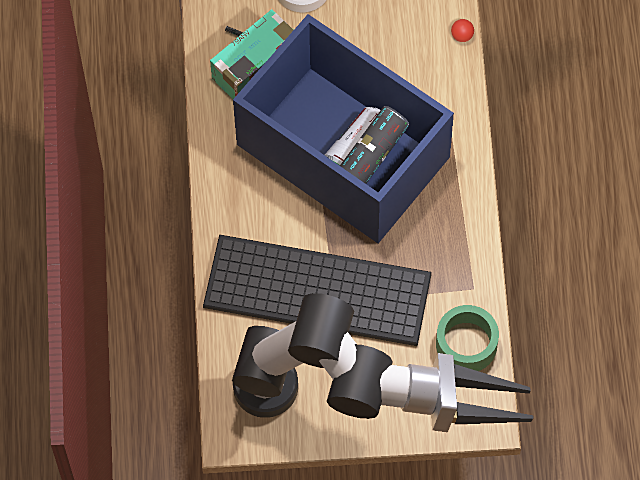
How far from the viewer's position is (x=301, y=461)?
4.223 m

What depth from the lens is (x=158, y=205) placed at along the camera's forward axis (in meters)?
5.342

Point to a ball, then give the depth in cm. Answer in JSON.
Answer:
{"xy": [462, 30], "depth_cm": 448.7}

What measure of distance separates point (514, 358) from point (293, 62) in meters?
1.054

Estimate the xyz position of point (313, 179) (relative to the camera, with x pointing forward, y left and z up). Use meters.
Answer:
(4.334, 0.011, 0.100)

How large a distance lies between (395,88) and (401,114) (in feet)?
0.264

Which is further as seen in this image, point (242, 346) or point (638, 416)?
point (638, 416)

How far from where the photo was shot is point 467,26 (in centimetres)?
448.9

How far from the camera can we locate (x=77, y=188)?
182.48 inches

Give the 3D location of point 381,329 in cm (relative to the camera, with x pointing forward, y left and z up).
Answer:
(429.3, -10.0, -14.6)

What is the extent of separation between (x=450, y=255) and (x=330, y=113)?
32.8cm

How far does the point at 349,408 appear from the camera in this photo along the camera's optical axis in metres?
3.964

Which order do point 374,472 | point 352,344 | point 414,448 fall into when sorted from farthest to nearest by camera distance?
point 374,472
point 414,448
point 352,344

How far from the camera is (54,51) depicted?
14.154ft

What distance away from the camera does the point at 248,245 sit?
435.4 cm

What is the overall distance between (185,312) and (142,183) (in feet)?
0.978

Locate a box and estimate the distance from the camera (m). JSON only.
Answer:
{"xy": [248, 53], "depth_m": 4.435}

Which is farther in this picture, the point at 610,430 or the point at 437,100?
the point at 610,430

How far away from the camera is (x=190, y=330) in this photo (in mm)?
5234
